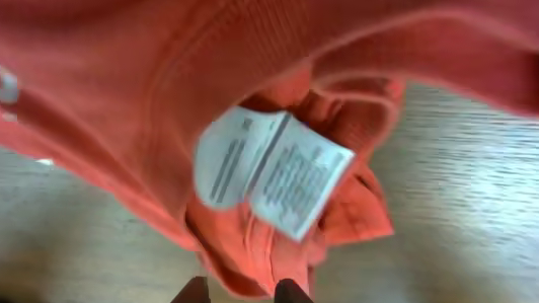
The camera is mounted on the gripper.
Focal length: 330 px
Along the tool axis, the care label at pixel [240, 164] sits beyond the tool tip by 53 millimeters.
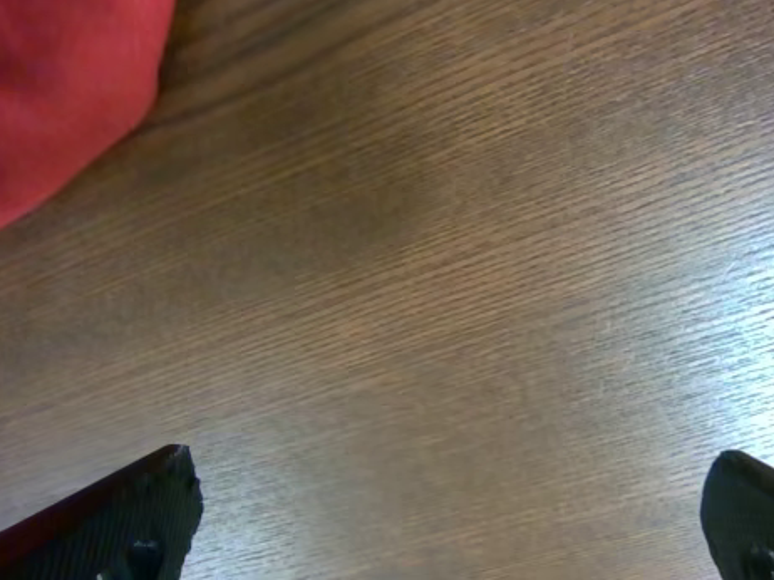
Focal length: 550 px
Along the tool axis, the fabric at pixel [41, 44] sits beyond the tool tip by 100 millimeters.
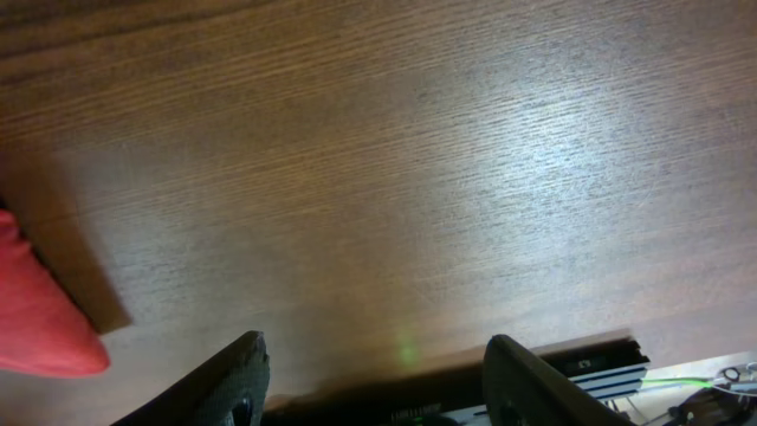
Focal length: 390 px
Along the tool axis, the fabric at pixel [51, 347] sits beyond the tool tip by 100 millimeters.
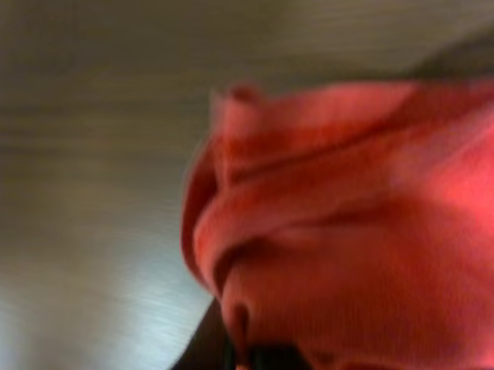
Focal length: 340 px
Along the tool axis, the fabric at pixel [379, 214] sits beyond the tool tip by 16 millimeters.
